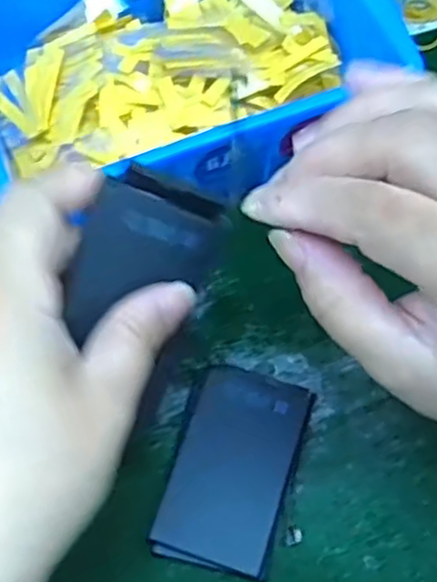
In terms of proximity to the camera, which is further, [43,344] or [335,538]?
[335,538]

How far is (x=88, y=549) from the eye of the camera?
284 millimetres

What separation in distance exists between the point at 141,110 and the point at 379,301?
7.44 inches

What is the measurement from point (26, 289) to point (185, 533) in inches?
5.38

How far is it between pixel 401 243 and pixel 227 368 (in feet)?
0.472

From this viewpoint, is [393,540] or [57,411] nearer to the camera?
[57,411]

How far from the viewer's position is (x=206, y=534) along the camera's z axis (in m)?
0.280

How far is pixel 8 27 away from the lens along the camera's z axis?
368 millimetres

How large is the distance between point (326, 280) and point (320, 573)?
0.447 feet

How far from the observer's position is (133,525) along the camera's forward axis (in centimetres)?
28.8

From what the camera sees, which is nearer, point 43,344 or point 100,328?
point 43,344

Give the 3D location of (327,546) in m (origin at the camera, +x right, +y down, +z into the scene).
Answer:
(0.044, 0.103, 0.285)

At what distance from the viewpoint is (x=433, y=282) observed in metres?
0.185

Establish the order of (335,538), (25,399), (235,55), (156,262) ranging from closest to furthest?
(25,399) → (156,262) → (335,538) → (235,55)

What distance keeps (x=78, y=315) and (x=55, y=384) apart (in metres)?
0.036

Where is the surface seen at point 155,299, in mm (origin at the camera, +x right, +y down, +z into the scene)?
(-20, 3, 228)

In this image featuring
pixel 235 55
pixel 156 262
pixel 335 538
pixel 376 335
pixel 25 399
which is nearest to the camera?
pixel 25 399

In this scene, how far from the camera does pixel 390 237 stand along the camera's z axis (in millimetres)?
184

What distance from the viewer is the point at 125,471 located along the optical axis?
0.300 meters

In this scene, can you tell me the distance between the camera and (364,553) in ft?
0.934

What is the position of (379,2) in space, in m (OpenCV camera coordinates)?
(0.074, -0.134, 0.332)

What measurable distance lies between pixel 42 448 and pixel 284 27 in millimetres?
263

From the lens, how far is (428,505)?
0.295 m
